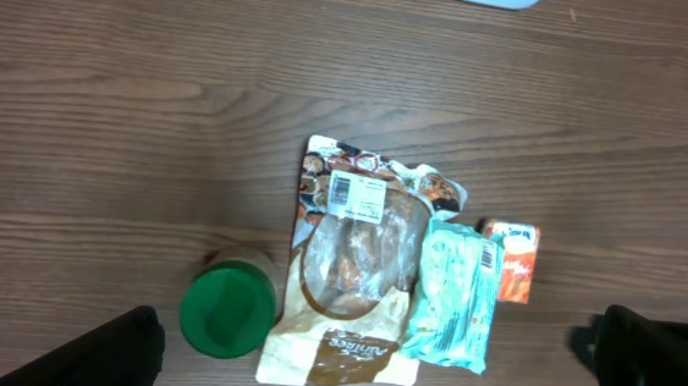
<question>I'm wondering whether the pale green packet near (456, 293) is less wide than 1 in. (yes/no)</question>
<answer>No</answer>
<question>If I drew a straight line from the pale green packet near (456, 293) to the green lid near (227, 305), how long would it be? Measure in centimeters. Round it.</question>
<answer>About 19 cm</answer>
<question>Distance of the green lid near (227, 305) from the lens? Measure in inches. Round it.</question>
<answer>About 11 in</answer>
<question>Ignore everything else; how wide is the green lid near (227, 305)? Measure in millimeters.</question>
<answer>About 64 mm</answer>
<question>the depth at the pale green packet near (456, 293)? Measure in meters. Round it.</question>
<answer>About 0.35 m</answer>
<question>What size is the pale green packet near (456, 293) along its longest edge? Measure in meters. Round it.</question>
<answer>About 0.12 m</answer>
